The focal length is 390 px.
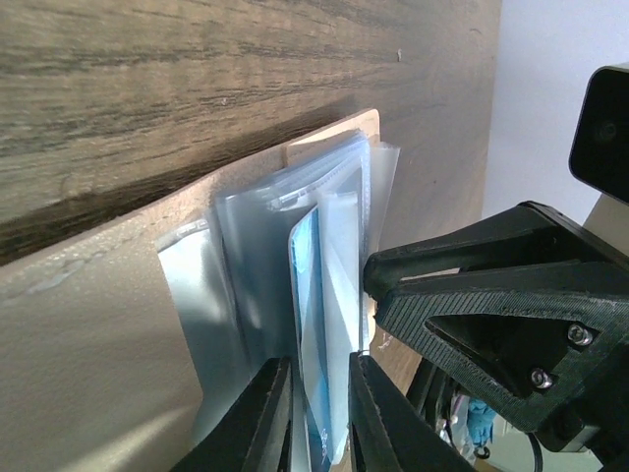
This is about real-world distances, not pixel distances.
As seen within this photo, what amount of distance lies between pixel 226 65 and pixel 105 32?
2.7 cm

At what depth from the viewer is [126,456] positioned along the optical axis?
0.220 ft

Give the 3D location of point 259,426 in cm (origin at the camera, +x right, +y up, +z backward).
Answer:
(-0.9, -3.0, -6.1)

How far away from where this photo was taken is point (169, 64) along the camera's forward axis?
2.71 inches

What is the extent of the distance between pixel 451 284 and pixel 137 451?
9.4cm

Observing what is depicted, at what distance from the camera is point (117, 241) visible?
2.41 inches

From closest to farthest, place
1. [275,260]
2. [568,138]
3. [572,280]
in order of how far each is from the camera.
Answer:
1. [275,260]
2. [572,280]
3. [568,138]

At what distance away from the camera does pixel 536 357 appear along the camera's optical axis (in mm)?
134

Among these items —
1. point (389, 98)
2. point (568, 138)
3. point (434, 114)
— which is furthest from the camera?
point (568, 138)

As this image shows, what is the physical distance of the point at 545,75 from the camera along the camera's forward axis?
543 millimetres

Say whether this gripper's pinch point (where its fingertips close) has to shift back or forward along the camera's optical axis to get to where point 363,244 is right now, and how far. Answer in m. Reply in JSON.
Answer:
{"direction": "forward", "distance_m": 0.030}

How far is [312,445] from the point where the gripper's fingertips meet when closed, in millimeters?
22

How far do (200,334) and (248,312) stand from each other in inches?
0.53

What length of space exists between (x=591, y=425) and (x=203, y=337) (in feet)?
0.44

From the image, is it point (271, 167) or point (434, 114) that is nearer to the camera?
point (271, 167)

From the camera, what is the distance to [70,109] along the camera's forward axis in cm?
5.5

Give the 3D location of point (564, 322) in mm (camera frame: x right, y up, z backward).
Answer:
(81, -27, -126)

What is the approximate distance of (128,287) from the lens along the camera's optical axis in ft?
0.21

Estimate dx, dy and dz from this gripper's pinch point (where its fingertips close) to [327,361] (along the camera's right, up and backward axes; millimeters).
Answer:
(2, 1, -12)

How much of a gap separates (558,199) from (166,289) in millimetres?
662

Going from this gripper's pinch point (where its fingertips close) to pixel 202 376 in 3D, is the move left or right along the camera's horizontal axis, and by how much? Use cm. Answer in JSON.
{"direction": "left", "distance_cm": 2.5}

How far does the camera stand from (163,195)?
7.1cm

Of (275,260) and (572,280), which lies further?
(572,280)

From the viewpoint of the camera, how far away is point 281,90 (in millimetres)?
100

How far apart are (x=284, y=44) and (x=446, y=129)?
0.22 metres

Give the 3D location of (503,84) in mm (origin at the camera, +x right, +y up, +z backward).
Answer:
(276, 232, -569)

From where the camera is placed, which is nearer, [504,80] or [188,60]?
[188,60]
